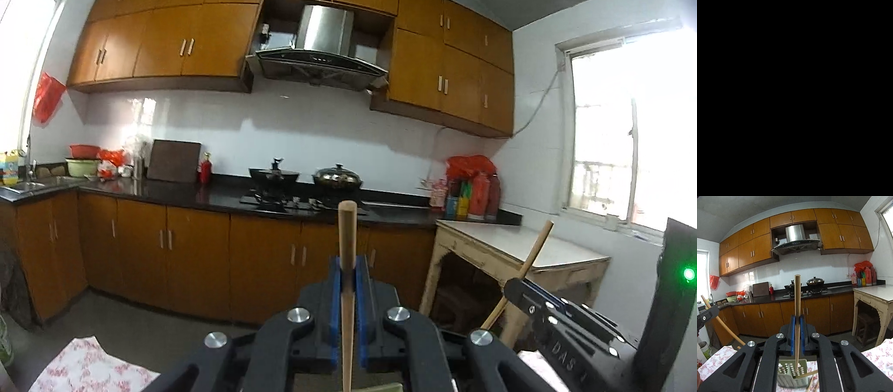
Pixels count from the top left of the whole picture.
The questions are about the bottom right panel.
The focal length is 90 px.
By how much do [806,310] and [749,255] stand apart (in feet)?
4.918

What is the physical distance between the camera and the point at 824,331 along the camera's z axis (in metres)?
1.418

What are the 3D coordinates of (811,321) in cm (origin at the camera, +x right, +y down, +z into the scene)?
(26.3, 42.7, 141.1)

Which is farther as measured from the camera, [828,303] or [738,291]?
[738,291]

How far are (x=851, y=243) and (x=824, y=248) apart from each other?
557 millimetres

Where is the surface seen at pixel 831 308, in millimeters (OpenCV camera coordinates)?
(553, 220, 1331)

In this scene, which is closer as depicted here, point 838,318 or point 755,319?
point 838,318

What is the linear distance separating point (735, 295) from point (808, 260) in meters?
1.924

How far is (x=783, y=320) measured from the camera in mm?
1478

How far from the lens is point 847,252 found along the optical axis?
1606 millimetres

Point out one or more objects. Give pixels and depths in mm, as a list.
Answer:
- cabinets (745,245): 1576 mm

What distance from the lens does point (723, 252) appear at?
1688mm

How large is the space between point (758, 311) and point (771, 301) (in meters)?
0.327

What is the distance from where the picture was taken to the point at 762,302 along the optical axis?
147.7 centimetres

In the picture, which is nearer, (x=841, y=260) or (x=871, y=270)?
(x=871, y=270)

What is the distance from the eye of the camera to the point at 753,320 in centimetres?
157.2

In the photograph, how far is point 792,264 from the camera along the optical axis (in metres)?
1.876

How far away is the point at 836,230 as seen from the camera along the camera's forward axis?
1278mm
